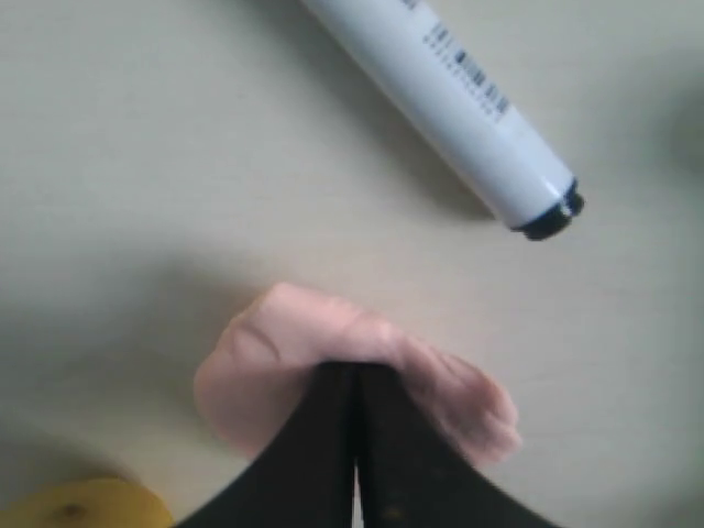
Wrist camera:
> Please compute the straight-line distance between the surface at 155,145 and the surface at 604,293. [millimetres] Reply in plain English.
The distance of the surface at 155,145 from the surface at 604,293 is about 106 mm.
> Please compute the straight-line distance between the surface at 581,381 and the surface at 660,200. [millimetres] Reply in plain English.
The distance of the surface at 581,381 from the surface at 660,200 is about 47 mm.
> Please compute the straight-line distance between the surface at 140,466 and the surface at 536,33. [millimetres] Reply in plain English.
The distance of the surface at 140,466 from the surface at 536,33 is about 148 mm.
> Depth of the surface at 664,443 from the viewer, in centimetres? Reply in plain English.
The surface at 664,443 is at a depth of 13.7 cm.
